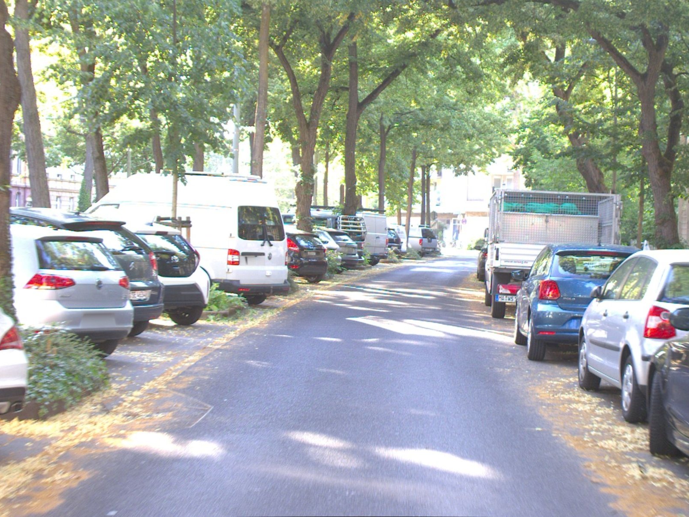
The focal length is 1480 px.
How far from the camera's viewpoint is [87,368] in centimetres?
1338

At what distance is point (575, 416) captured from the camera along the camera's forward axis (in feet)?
42.4

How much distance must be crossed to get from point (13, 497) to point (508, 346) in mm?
12285

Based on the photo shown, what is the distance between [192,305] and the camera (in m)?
21.6

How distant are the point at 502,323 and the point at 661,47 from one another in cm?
1163

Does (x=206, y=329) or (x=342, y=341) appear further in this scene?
(x=206, y=329)

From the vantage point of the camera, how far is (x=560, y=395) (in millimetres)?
14493

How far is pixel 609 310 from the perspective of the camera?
14.3 metres

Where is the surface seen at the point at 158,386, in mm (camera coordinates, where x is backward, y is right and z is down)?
(-14710, -1852, 1269)

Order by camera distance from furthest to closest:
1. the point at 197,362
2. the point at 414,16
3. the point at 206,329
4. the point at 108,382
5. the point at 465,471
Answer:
1. the point at 414,16
2. the point at 206,329
3. the point at 197,362
4. the point at 108,382
5. the point at 465,471

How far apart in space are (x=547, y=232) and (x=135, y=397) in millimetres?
14856

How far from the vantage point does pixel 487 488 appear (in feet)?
29.6

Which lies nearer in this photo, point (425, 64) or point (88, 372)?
point (88, 372)

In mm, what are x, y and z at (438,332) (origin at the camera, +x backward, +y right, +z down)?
(-22417, 1431, 1122)

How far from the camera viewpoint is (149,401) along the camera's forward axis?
13644 millimetres

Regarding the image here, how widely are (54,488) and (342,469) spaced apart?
1894 millimetres

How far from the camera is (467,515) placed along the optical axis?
322 inches

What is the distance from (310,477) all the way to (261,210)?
18316 mm

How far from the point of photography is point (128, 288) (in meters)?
16.1

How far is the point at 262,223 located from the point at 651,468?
1809 centimetres

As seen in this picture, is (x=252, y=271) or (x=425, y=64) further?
(x=425, y=64)

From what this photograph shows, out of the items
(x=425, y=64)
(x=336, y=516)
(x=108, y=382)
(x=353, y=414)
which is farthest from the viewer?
(x=425, y=64)

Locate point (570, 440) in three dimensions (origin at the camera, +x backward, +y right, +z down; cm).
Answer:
(-1129, 173, 139)
